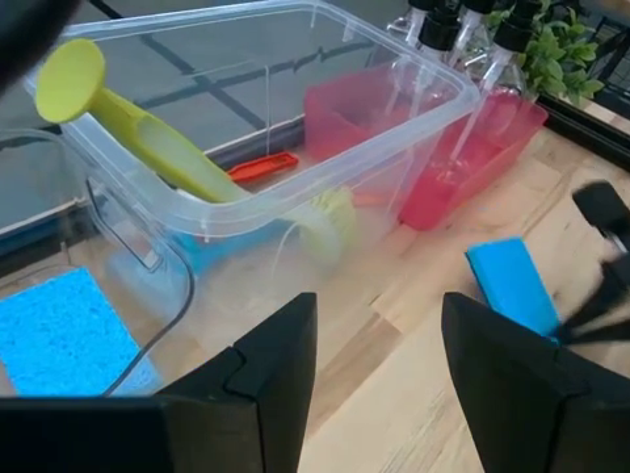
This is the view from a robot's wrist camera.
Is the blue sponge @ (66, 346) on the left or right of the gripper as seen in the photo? left
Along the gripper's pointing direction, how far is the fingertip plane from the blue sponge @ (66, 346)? 122 millimeters
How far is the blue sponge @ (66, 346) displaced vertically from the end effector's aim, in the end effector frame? 92 millimeters down
